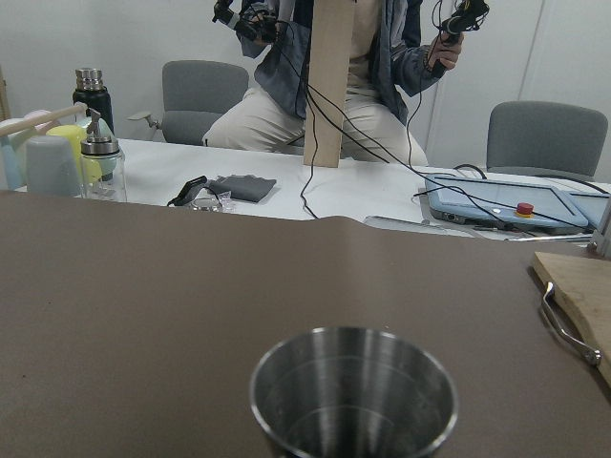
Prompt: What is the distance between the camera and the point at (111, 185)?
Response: The point at (111, 185) sits about 653mm away.

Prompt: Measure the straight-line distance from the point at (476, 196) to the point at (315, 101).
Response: Somewhere around 444mm.

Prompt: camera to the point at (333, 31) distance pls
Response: Depth: 1033mm.

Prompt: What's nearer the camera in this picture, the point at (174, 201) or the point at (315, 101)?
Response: The point at (174, 201) is in front.

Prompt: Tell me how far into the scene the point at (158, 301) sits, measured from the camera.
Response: Maybe 400mm.

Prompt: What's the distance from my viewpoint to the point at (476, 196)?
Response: 939mm.

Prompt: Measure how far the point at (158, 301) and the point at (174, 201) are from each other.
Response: 457mm or so.

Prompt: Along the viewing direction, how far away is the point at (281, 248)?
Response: It's about 510mm away.

